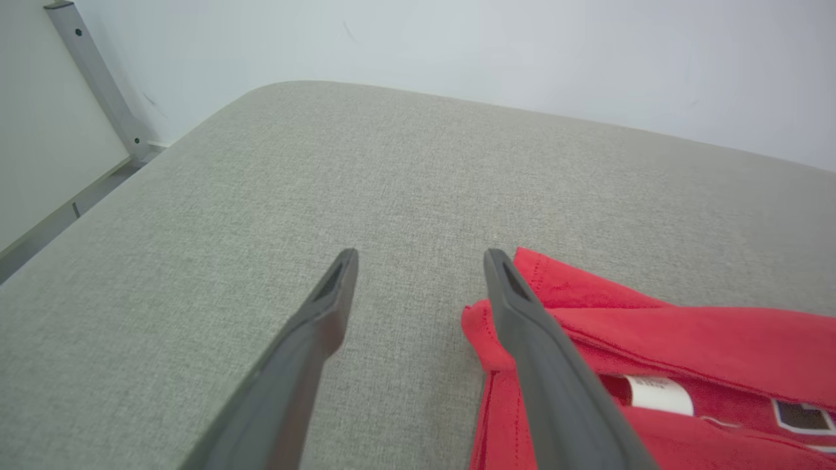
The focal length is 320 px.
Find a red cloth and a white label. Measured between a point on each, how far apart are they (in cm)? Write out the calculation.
Red cloth: pixel (747, 356), depth ~ 14.1 cm
White label: pixel (660, 393), depth ~ 12.7 cm
Difference across the image ~ 5.6 cm
Depth difference = 14.1 - 12.7 = 1.4 cm
Distance = sqrt(difference across the image**2 + depth difference**2) = sqrt(5.6**2 + 1.4**2) = 5.8 cm
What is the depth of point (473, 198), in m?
0.23
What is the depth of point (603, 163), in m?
0.28
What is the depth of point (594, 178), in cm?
25.6
